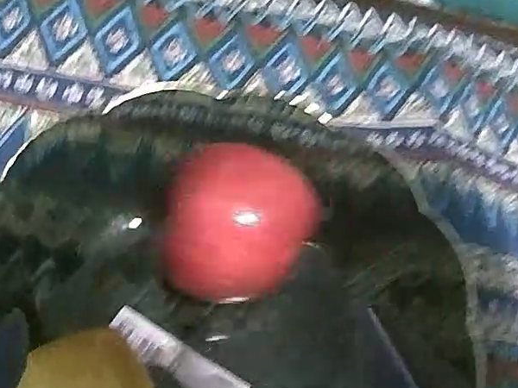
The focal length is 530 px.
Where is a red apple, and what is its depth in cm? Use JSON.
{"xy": [242, 210], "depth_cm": 22.8}
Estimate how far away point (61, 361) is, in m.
0.19
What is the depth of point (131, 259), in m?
0.27
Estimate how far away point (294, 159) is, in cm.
26.8
